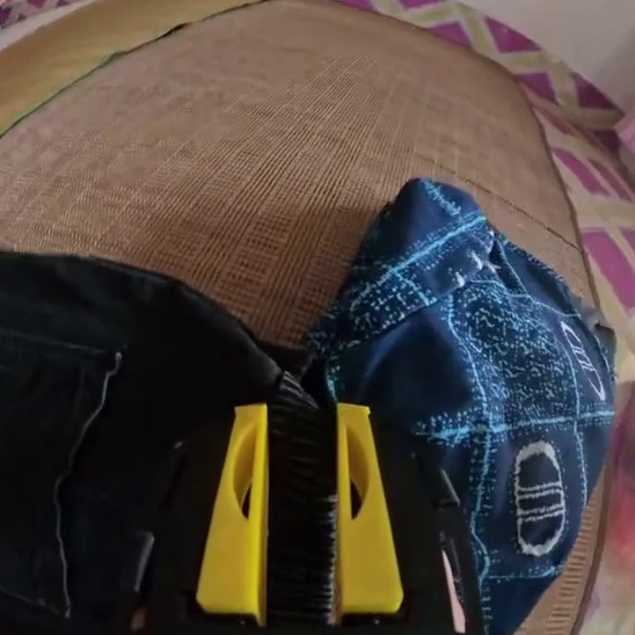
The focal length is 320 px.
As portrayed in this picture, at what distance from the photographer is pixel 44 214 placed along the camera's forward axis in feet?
1.457

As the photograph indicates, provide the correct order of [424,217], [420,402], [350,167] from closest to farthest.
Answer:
[420,402] < [424,217] < [350,167]

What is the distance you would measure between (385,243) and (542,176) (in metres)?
0.967

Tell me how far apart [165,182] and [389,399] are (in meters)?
0.506

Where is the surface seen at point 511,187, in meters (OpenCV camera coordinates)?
(0.524, -0.383, 0.808)

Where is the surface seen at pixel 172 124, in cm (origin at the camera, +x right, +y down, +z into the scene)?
(-29.0, -42.6, 61.3)

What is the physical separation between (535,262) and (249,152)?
558 millimetres

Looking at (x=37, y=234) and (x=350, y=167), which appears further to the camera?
(x=350, y=167)

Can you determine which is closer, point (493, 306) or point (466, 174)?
point (493, 306)

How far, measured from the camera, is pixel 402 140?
29.72 inches

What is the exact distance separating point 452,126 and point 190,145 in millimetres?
749

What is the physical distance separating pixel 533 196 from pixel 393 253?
77.2 cm

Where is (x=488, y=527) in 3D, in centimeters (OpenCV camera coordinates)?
(18.6, 20.6, 26.9)

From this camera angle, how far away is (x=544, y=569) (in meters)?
0.250

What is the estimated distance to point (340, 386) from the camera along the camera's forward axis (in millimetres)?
299

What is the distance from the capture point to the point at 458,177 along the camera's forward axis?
0.735 m

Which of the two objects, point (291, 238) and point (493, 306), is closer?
point (493, 306)

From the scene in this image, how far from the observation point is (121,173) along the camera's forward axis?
51.8 cm

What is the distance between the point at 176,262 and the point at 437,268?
0.340 m

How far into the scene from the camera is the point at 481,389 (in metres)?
0.305

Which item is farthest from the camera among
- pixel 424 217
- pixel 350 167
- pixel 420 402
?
pixel 350 167

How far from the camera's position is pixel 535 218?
763 mm

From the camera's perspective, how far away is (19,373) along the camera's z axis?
0.286m
